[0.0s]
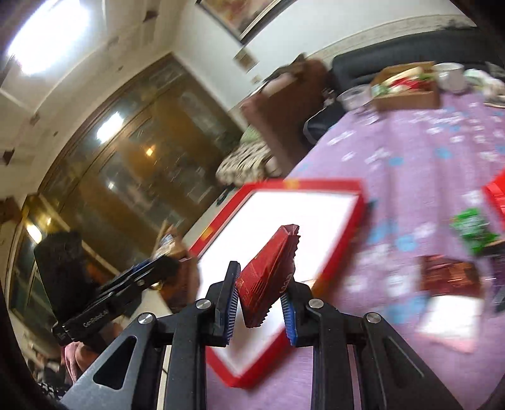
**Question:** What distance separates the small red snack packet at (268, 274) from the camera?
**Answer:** approx. 0.09 metres

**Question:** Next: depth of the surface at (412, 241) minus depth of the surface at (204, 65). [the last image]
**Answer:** approx. -2.15 metres

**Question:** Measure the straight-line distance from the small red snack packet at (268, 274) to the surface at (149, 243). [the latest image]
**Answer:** approx. 3.18 metres

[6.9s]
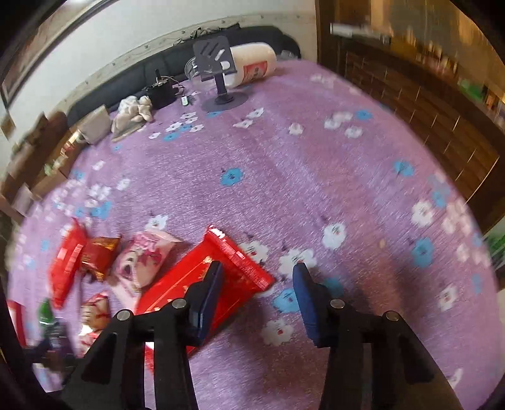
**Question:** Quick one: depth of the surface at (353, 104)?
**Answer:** approx. 0.22 metres

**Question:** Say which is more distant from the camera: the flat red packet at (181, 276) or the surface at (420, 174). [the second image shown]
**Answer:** the surface at (420, 174)

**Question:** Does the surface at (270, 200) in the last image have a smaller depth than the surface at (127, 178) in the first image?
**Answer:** yes

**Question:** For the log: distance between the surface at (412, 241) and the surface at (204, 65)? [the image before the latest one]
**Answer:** approx. 3.39 metres

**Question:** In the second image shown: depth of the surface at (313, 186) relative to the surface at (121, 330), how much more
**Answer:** approx. 0.11 metres

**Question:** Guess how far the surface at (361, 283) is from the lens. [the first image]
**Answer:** approx. 0.16 metres

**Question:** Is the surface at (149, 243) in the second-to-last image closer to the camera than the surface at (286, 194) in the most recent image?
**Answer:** no

